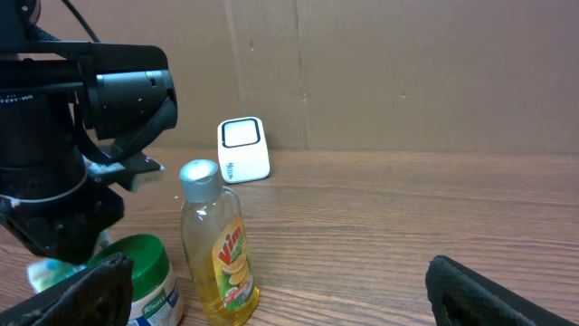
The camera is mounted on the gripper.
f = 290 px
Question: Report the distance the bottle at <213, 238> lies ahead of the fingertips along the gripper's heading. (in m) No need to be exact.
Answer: 0.12

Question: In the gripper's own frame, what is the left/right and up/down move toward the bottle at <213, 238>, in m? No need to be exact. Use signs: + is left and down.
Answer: (+0.06, +0.09)

